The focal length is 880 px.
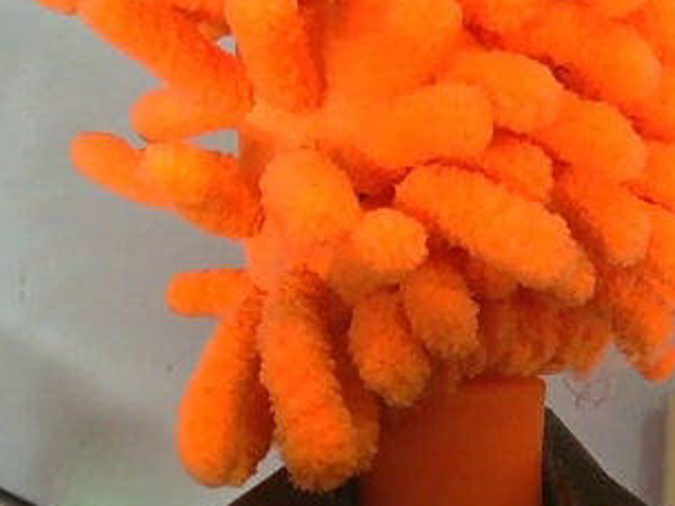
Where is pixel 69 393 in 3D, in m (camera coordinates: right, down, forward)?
(-0.092, 0.050, 0.319)

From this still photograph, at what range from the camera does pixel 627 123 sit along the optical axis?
93mm

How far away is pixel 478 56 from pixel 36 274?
0.272 metres

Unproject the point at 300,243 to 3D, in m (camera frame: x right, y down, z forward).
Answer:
(-0.004, -0.001, 0.096)

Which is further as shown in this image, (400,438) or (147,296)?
(147,296)

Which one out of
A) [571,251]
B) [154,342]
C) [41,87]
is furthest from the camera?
[41,87]

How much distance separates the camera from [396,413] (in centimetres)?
10.0

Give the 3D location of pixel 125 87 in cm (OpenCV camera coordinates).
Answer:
(-7.7, -6.0, 34.3)

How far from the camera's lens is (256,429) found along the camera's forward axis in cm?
9.7

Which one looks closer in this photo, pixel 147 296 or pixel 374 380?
pixel 374 380

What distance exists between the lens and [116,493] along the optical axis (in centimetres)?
30.6

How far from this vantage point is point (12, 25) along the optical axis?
1.185ft

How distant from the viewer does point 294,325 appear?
9.3 centimetres

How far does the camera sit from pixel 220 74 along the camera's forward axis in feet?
0.341

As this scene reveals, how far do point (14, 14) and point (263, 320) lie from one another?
0.304 metres

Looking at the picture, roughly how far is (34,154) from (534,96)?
0.289 meters

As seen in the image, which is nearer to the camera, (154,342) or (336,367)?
(336,367)

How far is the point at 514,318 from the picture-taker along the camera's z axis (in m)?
0.095

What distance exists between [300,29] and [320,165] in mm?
14

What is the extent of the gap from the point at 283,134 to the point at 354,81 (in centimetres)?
1.2

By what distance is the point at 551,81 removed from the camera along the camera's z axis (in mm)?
89

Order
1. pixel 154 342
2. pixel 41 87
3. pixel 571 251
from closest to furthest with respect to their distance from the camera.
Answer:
pixel 571 251
pixel 154 342
pixel 41 87
